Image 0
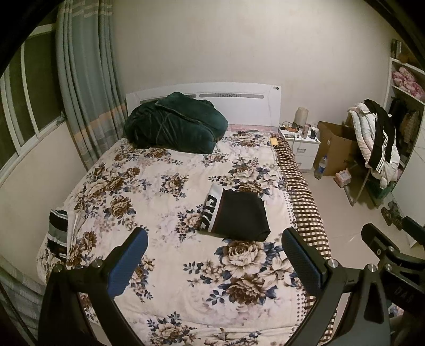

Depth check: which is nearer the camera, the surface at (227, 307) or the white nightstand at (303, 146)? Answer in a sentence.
In the comparison between the surface at (227, 307) and the white nightstand at (303, 146), the closer to the camera is the surface at (227, 307).
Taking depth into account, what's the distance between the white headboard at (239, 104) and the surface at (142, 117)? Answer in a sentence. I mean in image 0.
Measured point to point, the white headboard at (239, 104) and the surface at (142, 117) are 93.6 centimeters apart.
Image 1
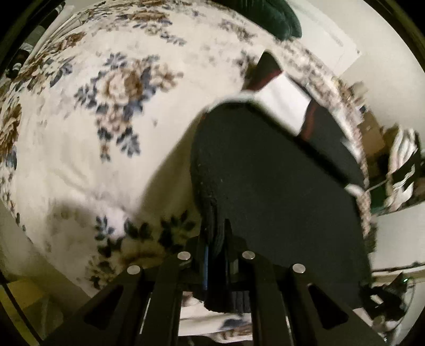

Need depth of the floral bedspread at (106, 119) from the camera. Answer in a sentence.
In camera coordinates, the floral bedspread at (106, 119) has a depth of 20.1 centimeters.
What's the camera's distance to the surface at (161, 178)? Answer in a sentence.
The surface at (161, 178) lies at roughly 21.4 centimeters from the camera.
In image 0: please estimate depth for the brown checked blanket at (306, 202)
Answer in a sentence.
Relative to the camera, the brown checked blanket at (306, 202) sits at a depth of 79.0 centimeters.
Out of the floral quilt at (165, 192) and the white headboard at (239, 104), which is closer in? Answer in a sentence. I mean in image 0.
Measured from the camera, the closer of the floral quilt at (165, 192) and the white headboard at (239, 104) is the floral quilt.
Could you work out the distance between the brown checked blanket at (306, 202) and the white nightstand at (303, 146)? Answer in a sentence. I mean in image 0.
The 3D distance between the brown checked blanket at (306, 202) and the white nightstand at (303, 146) comes to 91.4 centimeters.
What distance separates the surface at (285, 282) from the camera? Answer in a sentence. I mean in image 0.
Measured from the camera, the surface at (285, 282) is 49.1 centimeters away.
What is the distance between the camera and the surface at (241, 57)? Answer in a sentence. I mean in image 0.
The surface at (241, 57) is at a depth of 124.2 centimeters.
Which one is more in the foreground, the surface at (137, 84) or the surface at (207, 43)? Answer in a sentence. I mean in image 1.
Looking at the surface at (137, 84) and the surface at (207, 43), what sits nearer the lens is the surface at (137, 84).
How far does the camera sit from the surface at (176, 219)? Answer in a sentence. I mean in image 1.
From the lens, the surface at (176, 219) is about 20.9 centimeters away.
